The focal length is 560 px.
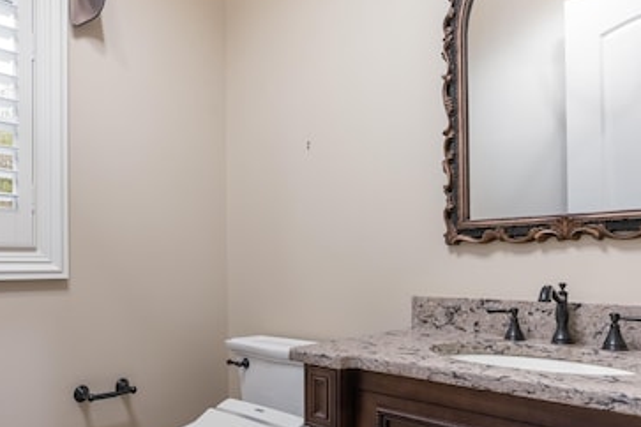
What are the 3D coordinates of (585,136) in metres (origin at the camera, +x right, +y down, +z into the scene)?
(0.66, -0.19, 1.56)

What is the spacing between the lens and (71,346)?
1793 mm

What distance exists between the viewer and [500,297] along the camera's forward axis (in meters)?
1.65

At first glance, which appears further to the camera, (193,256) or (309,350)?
(193,256)

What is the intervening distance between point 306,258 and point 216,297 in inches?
19.1

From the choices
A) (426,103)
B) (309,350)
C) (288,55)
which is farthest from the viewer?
(288,55)

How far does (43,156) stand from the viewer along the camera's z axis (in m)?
1.74

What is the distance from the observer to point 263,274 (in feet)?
7.24

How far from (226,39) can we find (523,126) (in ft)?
4.34

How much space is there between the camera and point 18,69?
1706 millimetres

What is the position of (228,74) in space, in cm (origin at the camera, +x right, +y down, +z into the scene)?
(-40, -59, 240)

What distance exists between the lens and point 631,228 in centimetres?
147

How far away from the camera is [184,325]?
2.17 m

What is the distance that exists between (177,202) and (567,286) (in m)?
1.37

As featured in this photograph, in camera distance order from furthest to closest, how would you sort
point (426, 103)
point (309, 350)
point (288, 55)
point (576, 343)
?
point (288, 55), point (426, 103), point (576, 343), point (309, 350)

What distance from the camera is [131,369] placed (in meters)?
1.97

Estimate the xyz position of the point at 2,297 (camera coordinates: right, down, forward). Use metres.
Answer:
(-1.01, 0.26, 1.62)

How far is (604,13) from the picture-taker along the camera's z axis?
155 centimetres

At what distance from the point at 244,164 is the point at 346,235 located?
0.60 metres

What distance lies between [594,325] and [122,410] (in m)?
1.52

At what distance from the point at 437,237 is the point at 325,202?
17.0 inches

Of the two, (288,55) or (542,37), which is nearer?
(542,37)
